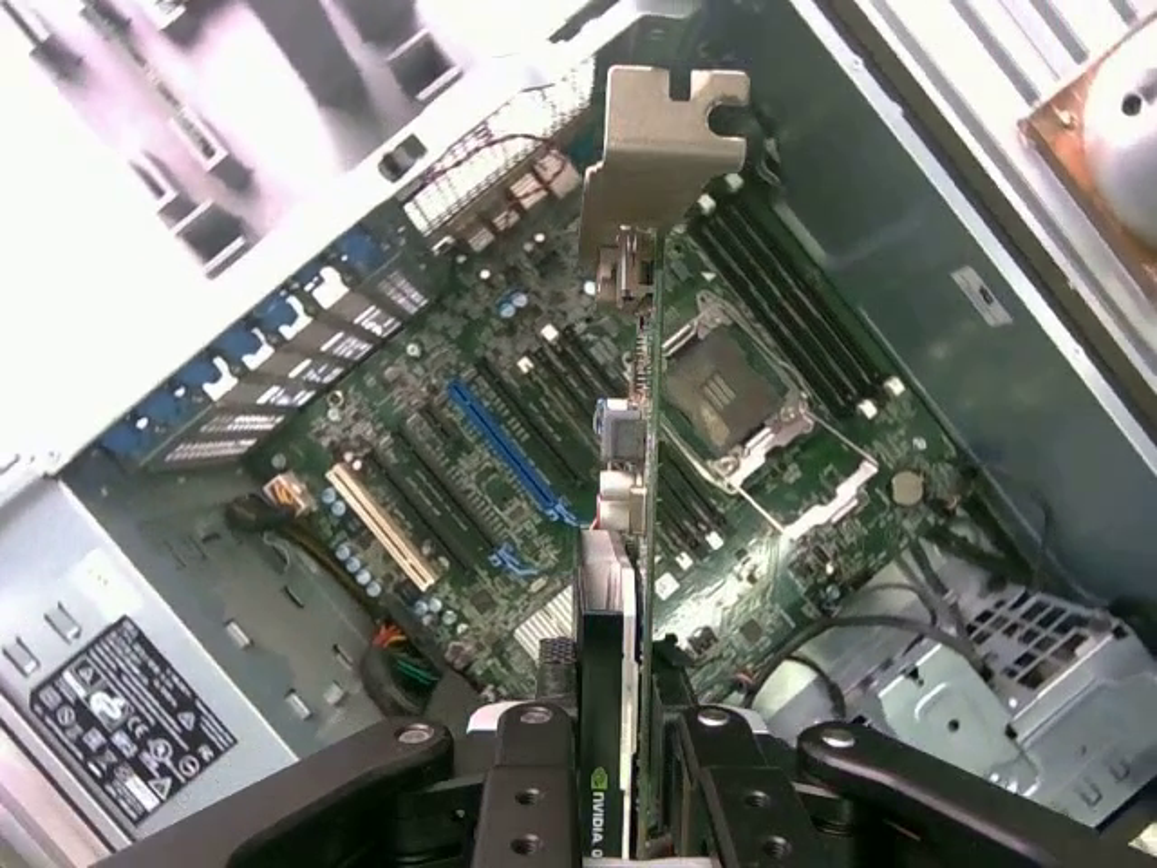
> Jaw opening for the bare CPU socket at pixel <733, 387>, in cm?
6.3cm.
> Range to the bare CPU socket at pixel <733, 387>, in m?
0.411m.
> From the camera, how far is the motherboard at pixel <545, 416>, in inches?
16.1in.
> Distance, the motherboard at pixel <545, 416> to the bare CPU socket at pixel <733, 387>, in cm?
11.0cm.
